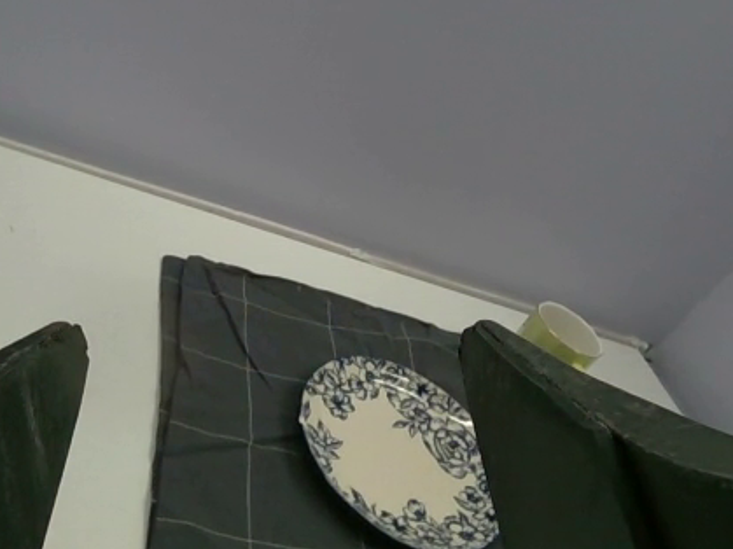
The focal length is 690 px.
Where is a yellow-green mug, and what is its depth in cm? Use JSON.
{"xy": [558, 333], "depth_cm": 76.3}
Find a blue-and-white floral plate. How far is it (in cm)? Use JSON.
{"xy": [401, 448], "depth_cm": 63.7}
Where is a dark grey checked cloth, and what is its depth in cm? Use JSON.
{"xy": [235, 441], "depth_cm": 56.1}
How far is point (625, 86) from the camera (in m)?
0.81
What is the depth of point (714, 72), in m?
0.81
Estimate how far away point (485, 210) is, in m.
0.91
